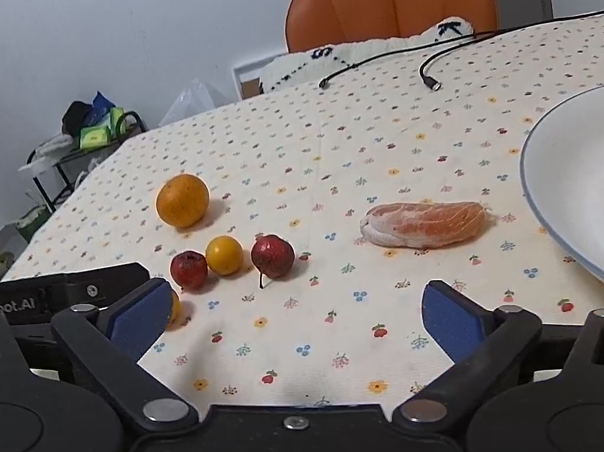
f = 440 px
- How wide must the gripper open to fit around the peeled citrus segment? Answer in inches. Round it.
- Approx. 1 inch
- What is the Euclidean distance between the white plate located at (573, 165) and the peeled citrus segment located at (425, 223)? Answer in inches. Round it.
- Approx. 4 inches
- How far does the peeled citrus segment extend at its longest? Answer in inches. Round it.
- Approx. 3 inches
